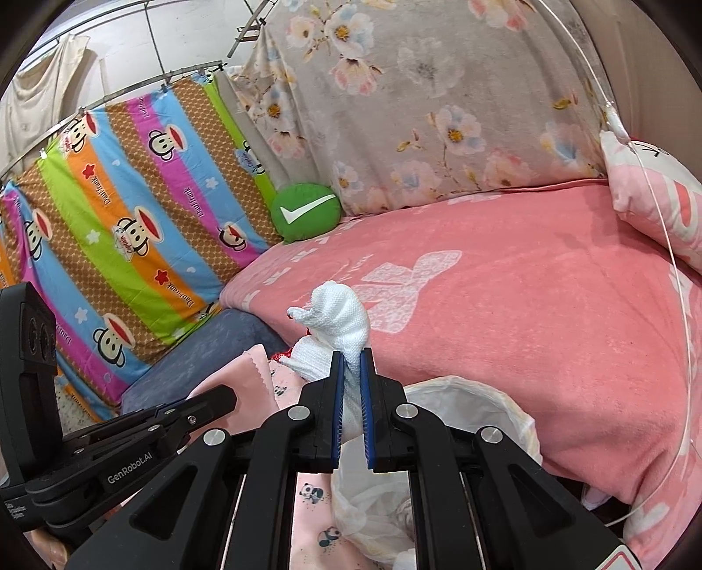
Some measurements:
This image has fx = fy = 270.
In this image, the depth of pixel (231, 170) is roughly 110 cm.
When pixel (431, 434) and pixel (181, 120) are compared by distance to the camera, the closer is pixel (431, 434).
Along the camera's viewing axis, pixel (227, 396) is 15 cm out.
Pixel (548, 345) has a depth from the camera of 27 cm.
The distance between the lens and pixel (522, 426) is 23 cm.
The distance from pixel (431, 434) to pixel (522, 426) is 25 cm.
